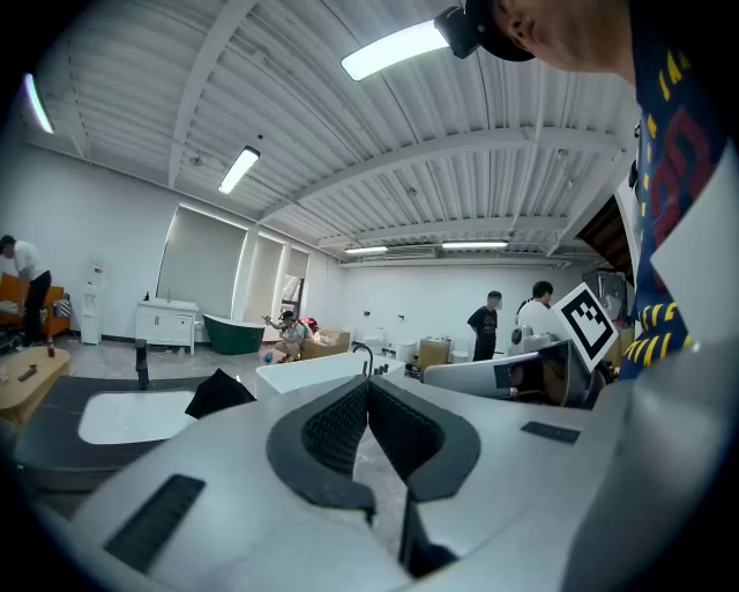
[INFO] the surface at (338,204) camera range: 2.90 metres
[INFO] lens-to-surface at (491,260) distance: 3.56 metres
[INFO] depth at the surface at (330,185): 2.15 metres
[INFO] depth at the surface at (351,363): 1.88 metres
